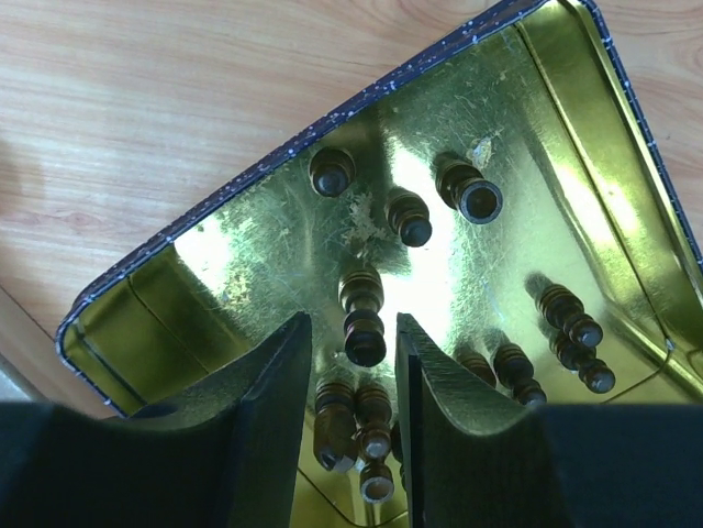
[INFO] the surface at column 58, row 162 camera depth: 172 millimetres.
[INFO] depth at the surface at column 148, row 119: 167 millimetres.
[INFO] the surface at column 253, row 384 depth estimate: 89 millimetres.
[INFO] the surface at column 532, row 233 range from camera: 182 millimetres.
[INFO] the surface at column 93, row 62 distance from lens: 161 millimetres.
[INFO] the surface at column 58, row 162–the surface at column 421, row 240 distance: 132 millimetres.
